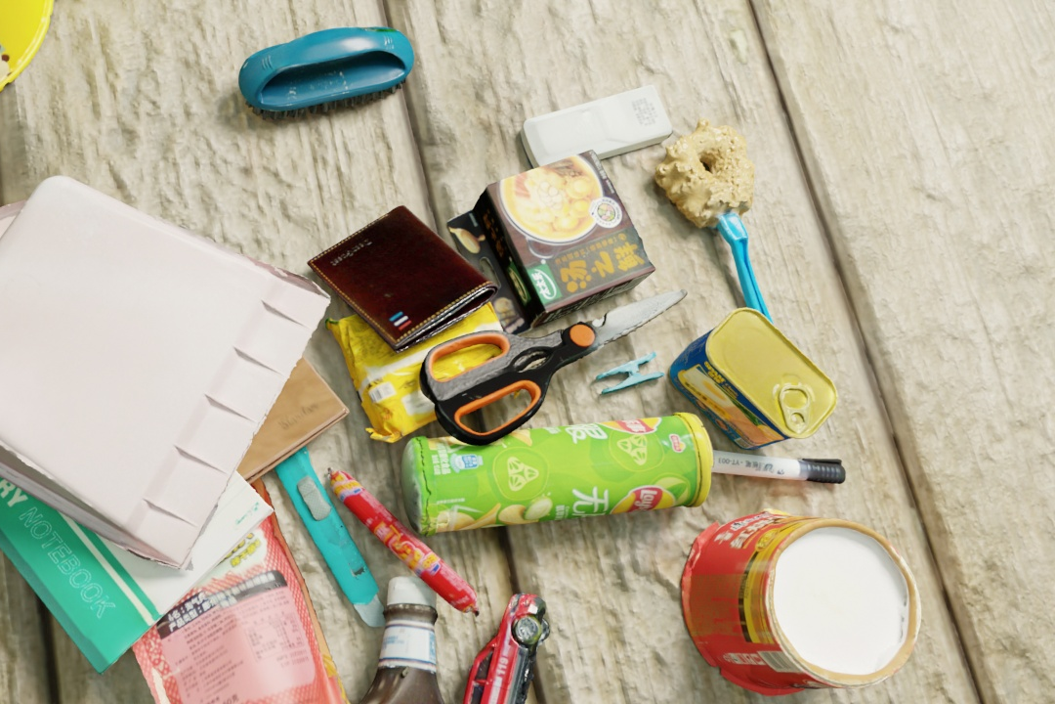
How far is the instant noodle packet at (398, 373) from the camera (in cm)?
68.0
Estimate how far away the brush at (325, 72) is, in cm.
71.5
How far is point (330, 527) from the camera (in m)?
0.651
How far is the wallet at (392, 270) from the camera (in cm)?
67.7
